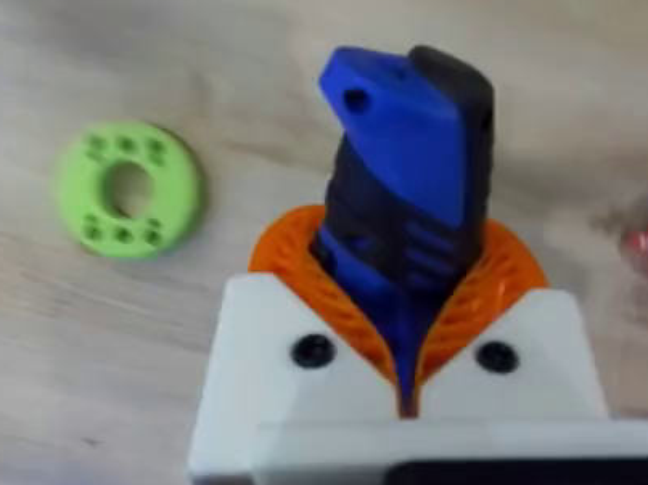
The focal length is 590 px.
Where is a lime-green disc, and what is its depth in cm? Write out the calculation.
Position in the image: (111, 146)
Endpoints: (57, 190), (200, 190)
Size in the image = 200 − 57 = 143 px
True size ≈ 9.1 cm
Depth = focal length × true size / size in the image = 590 × 9.1 / 143 = 37.5 cm
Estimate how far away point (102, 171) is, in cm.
37.8
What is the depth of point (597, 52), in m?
0.406
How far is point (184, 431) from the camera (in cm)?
39.7
